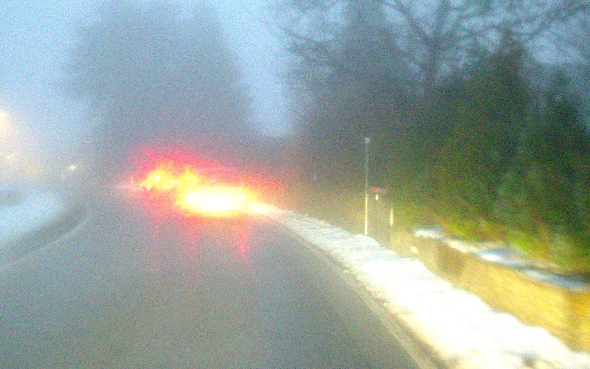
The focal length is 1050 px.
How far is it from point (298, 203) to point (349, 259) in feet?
59.1

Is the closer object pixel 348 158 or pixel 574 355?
pixel 574 355

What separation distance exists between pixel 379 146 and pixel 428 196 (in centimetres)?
186

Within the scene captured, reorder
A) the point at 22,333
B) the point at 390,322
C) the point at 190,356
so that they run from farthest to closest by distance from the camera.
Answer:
the point at 390,322 > the point at 22,333 > the point at 190,356

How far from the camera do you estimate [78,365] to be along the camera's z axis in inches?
321

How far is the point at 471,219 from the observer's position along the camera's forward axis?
1218 centimetres

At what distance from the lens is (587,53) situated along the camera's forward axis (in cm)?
1033

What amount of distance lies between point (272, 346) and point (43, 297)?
4199 mm

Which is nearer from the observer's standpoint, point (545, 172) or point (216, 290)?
point (545, 172)

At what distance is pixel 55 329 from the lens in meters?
9.79

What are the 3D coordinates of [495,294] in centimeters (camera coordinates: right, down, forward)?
(202, 113, 1053)

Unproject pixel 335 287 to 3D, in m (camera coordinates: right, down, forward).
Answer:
(0.55, 1.37, 13.59)

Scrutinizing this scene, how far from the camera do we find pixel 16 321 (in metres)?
10.5

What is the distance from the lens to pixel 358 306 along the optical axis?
11.8 metres

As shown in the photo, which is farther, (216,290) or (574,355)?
(216,290)

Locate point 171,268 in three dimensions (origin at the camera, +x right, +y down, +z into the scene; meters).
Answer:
(-1.80, 1.29, 15.59)

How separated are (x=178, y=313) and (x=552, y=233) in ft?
12.9

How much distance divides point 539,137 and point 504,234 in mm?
2438

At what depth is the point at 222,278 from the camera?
1425 cm

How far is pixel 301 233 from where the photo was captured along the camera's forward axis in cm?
2362

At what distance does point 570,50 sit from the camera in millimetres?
10438

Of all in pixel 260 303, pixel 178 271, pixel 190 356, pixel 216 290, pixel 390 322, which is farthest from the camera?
pixel 178 271

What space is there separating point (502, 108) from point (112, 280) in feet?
18.0
